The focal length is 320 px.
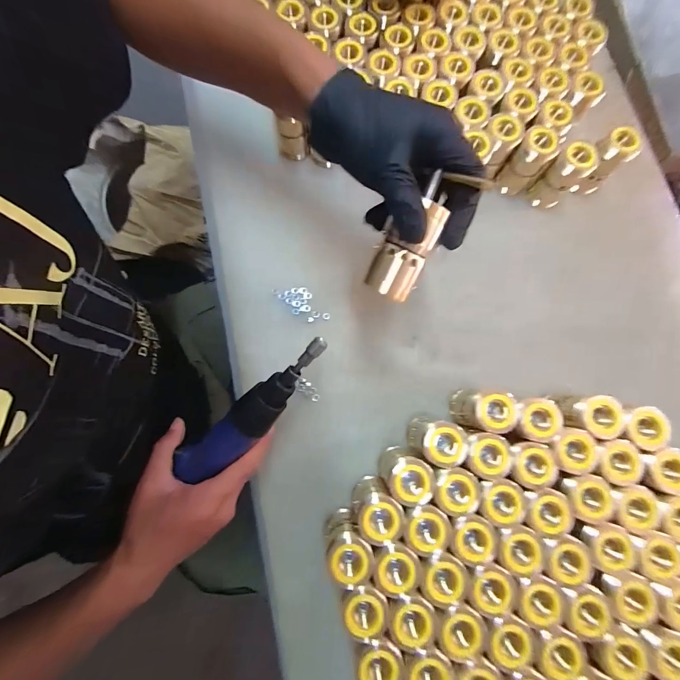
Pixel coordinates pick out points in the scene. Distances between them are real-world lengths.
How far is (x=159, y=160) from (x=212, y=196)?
0.837ft

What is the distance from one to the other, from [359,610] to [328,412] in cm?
17.6

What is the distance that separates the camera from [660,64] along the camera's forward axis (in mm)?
492

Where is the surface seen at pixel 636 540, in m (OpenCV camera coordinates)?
(0.274, 0.185, 0.298)

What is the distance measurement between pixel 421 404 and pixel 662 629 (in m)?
0.275

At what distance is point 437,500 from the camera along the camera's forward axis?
0.294 metres

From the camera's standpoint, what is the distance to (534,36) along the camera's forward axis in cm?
38.4

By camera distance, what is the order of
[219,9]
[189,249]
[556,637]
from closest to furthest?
1. [219,9]
2. [556,637]
3. [189,249]

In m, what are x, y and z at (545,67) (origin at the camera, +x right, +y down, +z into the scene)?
(0.245, -0.325, 0.375)

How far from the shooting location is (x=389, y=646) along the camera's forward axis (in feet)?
0.889

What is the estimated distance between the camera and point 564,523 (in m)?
0.284

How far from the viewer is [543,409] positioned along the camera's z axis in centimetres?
30.3

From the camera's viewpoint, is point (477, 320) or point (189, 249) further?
point (189, 249)

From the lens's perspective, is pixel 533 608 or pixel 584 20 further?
pixel 584 20

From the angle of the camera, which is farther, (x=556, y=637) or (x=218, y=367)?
(x=218, y=367)

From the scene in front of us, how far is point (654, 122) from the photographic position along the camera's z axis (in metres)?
0.469

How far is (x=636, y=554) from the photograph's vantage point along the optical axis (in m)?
0.294

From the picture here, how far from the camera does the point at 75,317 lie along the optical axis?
278mm

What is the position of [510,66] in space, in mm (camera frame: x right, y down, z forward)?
(203, -326, 375)

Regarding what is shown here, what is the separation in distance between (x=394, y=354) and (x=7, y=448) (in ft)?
1.088

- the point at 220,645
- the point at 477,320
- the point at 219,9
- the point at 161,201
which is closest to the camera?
the point at 219,9

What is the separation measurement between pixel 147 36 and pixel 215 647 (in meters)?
1.948

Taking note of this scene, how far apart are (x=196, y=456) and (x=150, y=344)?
15.0 cm
